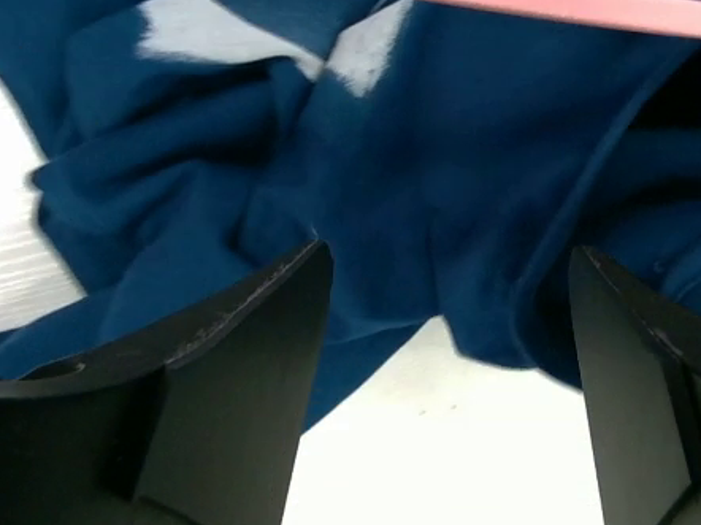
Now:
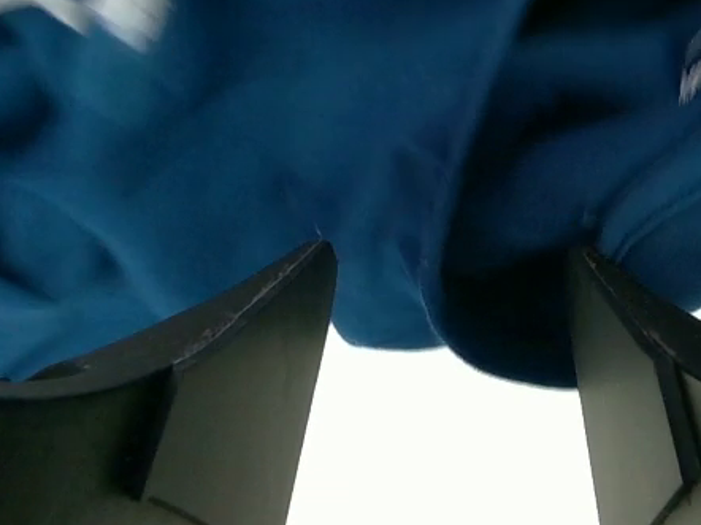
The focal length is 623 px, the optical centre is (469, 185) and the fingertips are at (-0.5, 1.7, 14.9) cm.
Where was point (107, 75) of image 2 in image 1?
[329, 114]
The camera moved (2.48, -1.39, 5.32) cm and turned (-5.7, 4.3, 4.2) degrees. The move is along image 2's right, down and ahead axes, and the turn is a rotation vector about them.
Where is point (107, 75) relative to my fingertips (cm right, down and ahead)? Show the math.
Same point in image 1: (329, 114)
Lens distortion: small
Corrected for the turn = (329, 114) rotated by (5.7, -4.3, -4.2) degrees = (269, 61)
Parallax in x = 269 - 107 = 162 px
Pixels from centre = 269 - 469 = -200 px
Depth = (focal length * move right - pixels from centre * move ahead) / parallax = (623 * 2.48 - (-200) * 5.32) / 162 = (1545.04 - (-1064)) / 162 = 2609.04 / 162 = 16.1 cm
Right of the camera ≈ -9.5 cm
Down from the camera ≈ -2.9 cm
From the fingertips = (right, down, depth) - fingertips = (-9.5, -2.9, 16.1) - (-0.5, 1.7, 14.9) = (-9.0, -4.6, 1.2) cm
Would the fingertips close on that exact spot? no
